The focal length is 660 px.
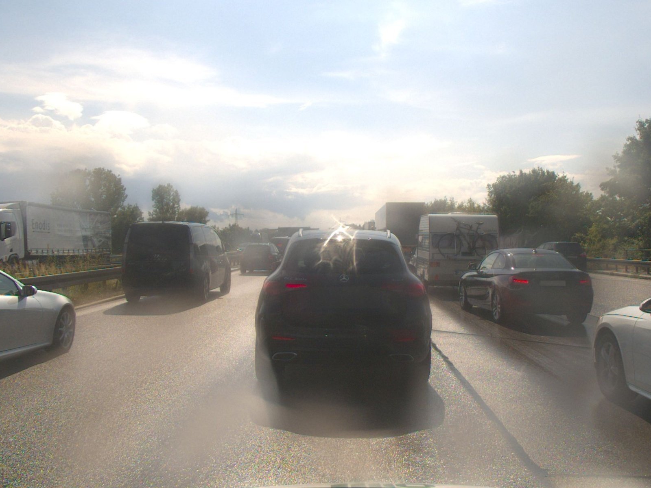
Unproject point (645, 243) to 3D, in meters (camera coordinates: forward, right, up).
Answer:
(39.59, 19.61, 0.03)

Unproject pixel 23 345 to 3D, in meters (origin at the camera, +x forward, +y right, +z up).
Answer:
(7.94, -3.58, -1.14)

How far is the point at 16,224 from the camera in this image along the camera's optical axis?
1459 inches

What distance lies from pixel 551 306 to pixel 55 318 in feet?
27.4

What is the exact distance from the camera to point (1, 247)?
119 feet

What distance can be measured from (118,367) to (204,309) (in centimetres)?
741

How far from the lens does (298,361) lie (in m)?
6.26

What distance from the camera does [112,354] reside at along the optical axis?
9.08m

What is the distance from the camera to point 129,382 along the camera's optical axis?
7.21m

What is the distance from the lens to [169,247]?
15701mm

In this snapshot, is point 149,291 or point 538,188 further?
point 538,188

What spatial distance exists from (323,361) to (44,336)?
4.25 m

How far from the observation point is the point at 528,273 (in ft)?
39.4

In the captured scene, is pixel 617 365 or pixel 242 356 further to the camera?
pixel 242 356

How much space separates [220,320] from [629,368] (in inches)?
343

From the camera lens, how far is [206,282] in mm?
16609

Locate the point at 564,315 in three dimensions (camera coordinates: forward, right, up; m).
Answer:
(12.35, 4.54, -1.30)

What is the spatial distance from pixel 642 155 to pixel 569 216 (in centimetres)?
2036

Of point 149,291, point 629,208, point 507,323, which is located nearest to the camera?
point 507,323

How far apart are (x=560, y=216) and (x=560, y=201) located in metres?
1.48

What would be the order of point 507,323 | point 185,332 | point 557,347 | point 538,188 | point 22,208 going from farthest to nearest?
point 538,188
point 22,208
point 507,323
point 185,332
point 557,347

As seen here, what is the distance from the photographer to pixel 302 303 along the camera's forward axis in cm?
632

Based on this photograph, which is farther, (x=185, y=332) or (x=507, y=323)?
(x=507, y=323)
